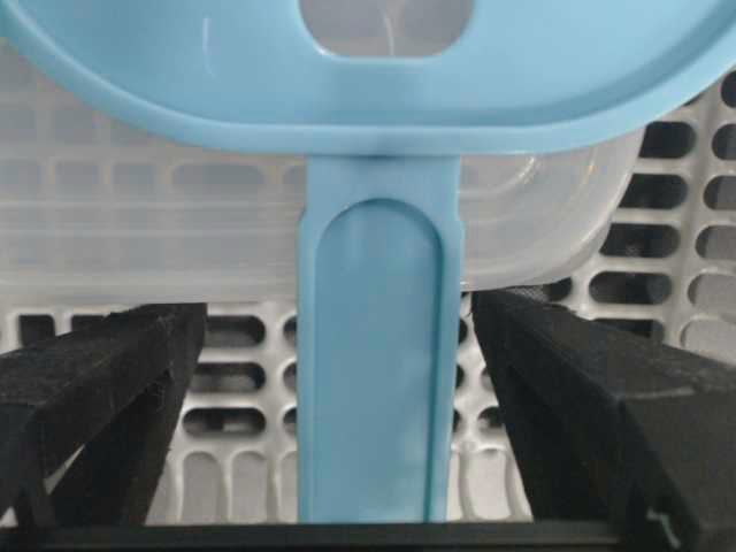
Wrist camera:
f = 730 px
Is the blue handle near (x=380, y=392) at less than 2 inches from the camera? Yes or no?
no
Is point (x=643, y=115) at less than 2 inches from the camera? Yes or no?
no
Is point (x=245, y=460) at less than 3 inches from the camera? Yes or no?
no
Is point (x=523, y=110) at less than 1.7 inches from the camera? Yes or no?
no
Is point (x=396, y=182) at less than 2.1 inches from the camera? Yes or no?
no
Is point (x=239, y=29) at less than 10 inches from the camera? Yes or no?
yes
